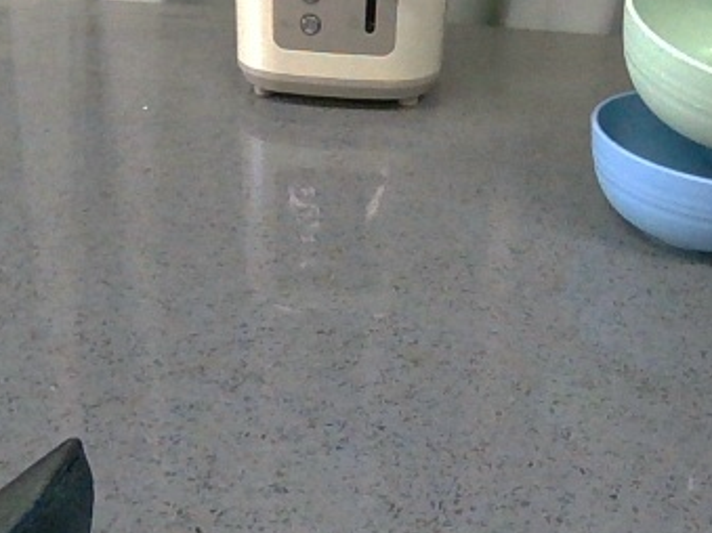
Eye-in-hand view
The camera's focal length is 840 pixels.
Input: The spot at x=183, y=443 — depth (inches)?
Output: approx. 12.1 in
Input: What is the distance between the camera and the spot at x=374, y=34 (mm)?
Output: approx. 569 mm
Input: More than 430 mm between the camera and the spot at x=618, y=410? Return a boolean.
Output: false
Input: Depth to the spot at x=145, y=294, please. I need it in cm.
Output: approx. 39.4 cm
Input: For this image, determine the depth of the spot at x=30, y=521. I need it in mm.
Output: approx. 82 mm
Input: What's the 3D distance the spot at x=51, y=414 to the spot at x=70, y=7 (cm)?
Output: approx. 63.9 cm
